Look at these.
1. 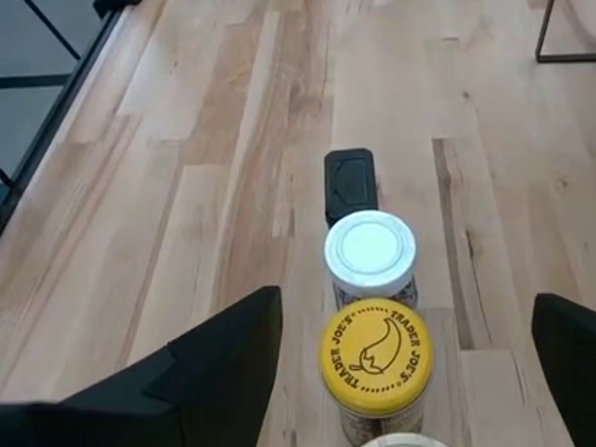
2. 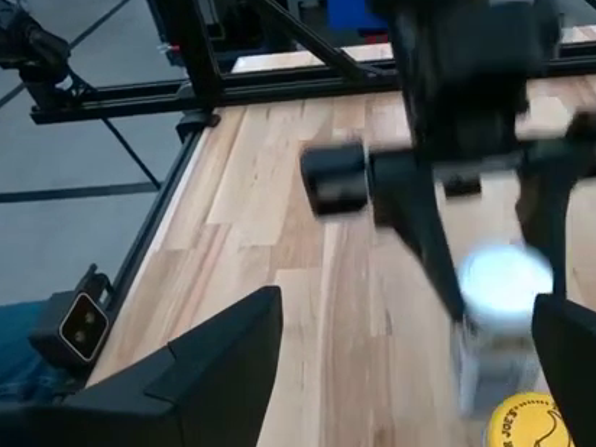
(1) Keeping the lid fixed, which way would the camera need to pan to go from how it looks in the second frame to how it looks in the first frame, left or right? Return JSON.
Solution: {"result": "right"}
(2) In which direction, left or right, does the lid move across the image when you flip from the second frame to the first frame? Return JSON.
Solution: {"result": "left"}
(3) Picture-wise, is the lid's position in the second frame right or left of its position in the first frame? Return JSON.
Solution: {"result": "right"}
